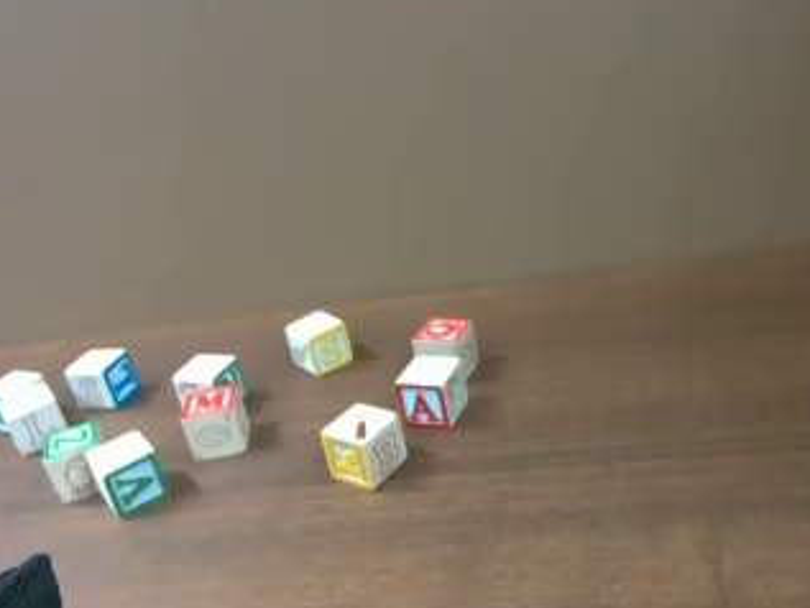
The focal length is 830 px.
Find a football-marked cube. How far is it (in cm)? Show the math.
Position in the image: (361, 438)
Endpoints: (331, 474), (397, 417)
Size in pixels = sqrt((397 - 331)^2 + (474 - 417)^2) = 87 px
True size ≈ 4.7 cm
Depth = focal length * true size / size in pixels = 830 * 4.7 / 87 = 44.8 cm
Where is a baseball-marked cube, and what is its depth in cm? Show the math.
Position in the image: (100, 374)
Endpoints: (72, 391), (133, 367)
Size in pixels = sqrt((133 - 72)^2 + (391 - 367)^2) = 66 px
True size ≈ 4.1 cm
Depth = focal length * true size / size in pixels = 830 * 4.1 / 66 = 51.6 cm
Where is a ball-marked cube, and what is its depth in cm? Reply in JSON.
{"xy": [318, 335], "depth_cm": 54.0}
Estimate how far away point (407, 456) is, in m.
0.449
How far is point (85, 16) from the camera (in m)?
0.568
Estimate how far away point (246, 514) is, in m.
0.424
